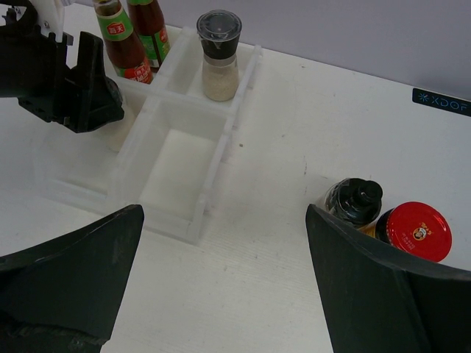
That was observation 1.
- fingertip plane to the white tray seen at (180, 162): 23.3 cm
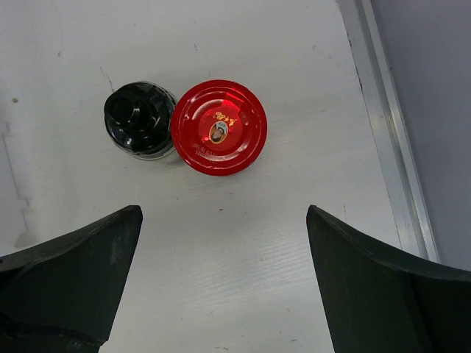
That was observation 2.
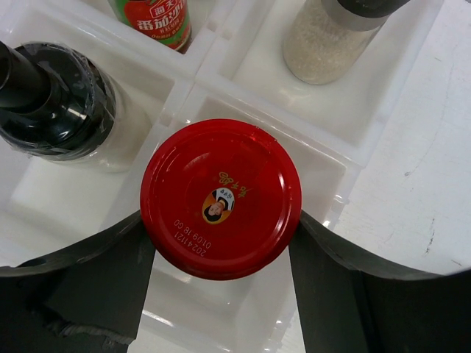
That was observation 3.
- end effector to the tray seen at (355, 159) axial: 4.4 cm
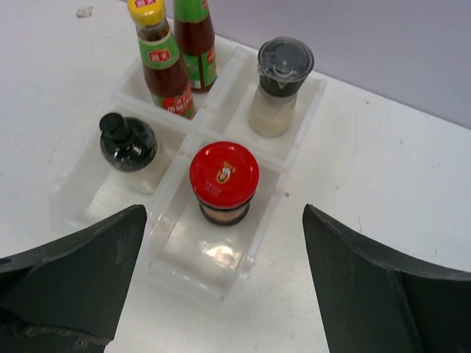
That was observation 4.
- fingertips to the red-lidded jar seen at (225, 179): 12.2 cm
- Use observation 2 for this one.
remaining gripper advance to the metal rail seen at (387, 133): 18.4 cm
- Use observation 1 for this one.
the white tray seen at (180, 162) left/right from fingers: 8.4 cm left
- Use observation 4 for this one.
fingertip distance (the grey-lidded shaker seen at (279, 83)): 21.3 cm
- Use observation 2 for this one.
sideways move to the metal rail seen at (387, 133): 18.9 cm right
